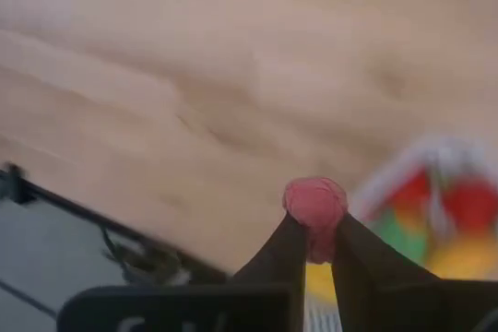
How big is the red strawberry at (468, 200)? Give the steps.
Actual size ≈ 4.4 cm
Opposite edges: (453, 185), (492, 224)
Apparent size = √((492 − 453)² + (224 − 185)²) = 55 px
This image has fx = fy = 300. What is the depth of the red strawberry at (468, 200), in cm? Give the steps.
Depth = focal length × actual size / apparent size = 300 × 4.4 / 55 = 24.0 cm
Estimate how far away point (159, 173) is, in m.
0.345
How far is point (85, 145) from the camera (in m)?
0.370
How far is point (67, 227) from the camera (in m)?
0.423
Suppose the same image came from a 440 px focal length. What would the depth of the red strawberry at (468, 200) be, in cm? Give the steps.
Depth = focal length × actual size / apparent size = 440 × 4.4 / 55 = 35.2 cm
